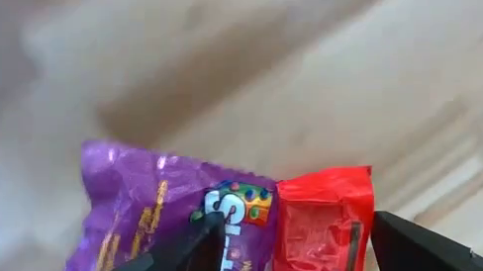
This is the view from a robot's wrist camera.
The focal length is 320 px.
Prompt: If a hook dragged the red candy at (320, 257) horizontally until it lined up with the picture's centre, would it move left or right?
Response: left

Prompt: A card covers exactly one half of the image, right or left. Which half must it be if the purple candy at (147, 232) is hidden?
Response: left

Prompt: If this photo were mirrored side-to-side, on which side of centre would the red candy at (320, 257) be: left or right?
Response: left

